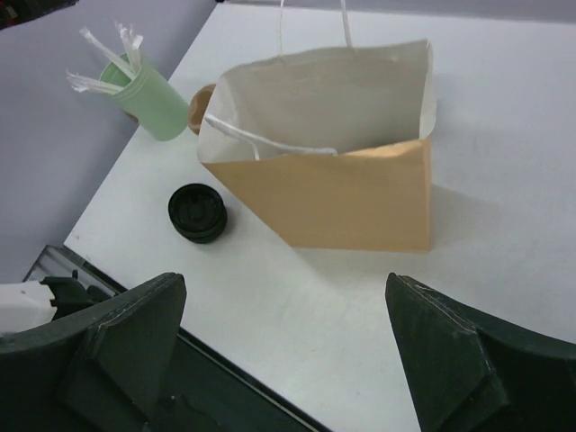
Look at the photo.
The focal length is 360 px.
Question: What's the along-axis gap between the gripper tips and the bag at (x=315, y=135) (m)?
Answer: 0.292 m

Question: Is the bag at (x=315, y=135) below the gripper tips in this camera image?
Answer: no

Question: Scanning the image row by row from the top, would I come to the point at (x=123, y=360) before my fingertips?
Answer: no

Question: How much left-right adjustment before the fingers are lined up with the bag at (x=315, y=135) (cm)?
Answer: 4.1 cm to the right

